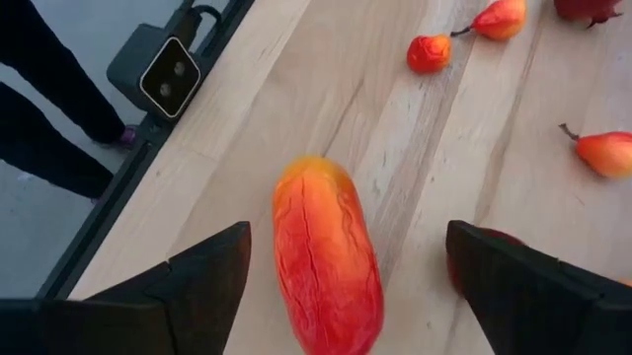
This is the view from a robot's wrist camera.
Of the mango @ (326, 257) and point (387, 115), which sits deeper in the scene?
point (387, 115)

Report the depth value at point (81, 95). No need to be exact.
about 867 mm

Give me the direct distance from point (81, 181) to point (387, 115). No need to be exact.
about 928 mm

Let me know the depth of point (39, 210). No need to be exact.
about 1068 mm

